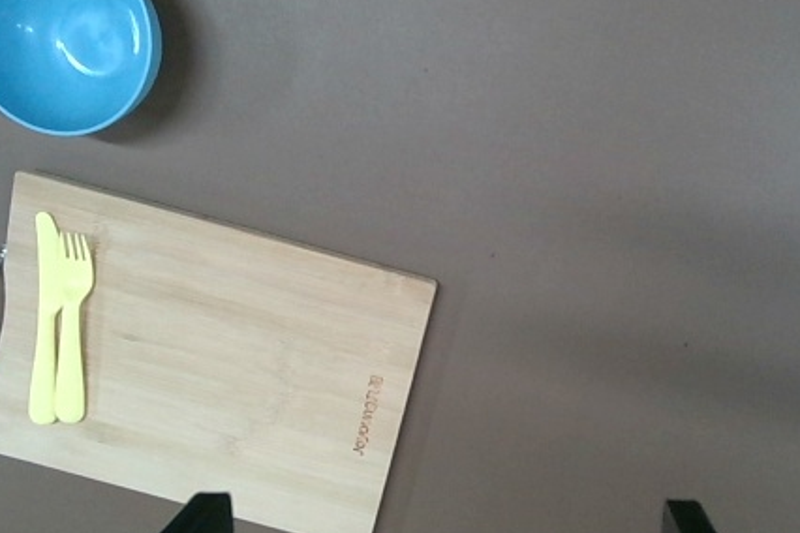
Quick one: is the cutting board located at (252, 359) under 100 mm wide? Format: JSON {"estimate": false}
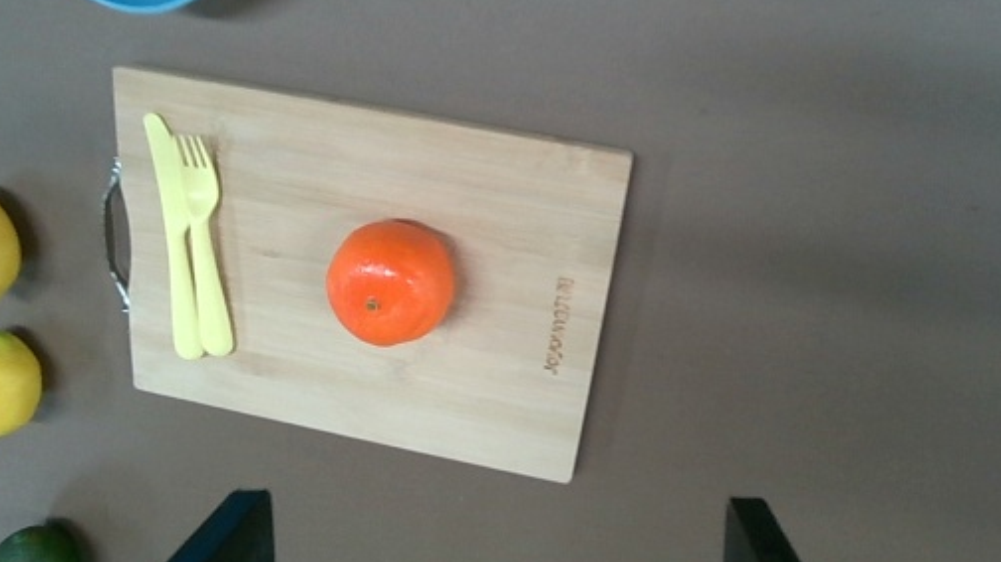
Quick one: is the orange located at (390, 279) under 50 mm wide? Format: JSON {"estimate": false}
